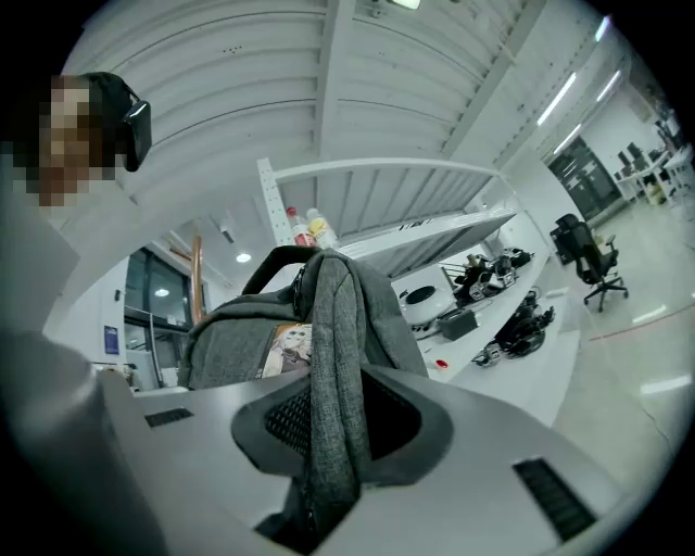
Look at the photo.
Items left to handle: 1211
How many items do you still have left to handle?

You have 1211 items left to handle.

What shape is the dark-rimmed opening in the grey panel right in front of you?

Roughly hexagonal

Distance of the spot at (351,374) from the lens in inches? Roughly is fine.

3 inches.

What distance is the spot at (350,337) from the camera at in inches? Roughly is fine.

4 inches.

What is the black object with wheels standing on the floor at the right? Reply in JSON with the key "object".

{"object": "office chair"}

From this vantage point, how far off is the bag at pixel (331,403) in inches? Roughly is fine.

3 inches.

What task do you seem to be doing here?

Handling a grey backpack

